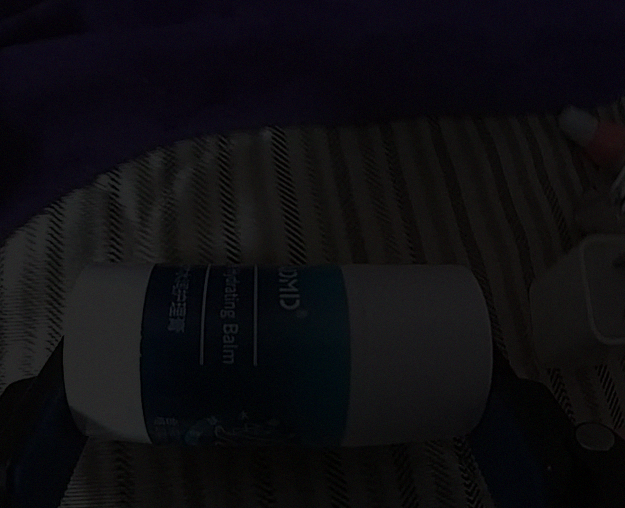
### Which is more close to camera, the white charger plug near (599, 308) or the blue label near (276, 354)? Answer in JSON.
{"result": "blue label"}

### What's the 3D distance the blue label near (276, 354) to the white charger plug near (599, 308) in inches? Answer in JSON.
{"result_in": 3.1}

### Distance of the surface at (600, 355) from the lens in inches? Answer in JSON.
{"result_in": 4.8}

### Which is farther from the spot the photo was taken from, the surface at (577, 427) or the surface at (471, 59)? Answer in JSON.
{"result": "surface at (471, 59)"}

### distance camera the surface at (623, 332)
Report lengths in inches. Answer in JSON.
{"result_in": 4.6}

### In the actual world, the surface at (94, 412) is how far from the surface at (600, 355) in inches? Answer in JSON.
{"result_in": 4.5}

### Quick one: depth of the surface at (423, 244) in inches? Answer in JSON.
{"result_in": 5.8}

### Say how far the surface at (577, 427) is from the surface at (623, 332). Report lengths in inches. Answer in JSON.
{"result_in": 1.9}

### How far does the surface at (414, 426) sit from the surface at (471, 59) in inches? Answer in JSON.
{"result_in": 3.9}

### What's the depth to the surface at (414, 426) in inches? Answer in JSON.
{"result_in": 3.8}

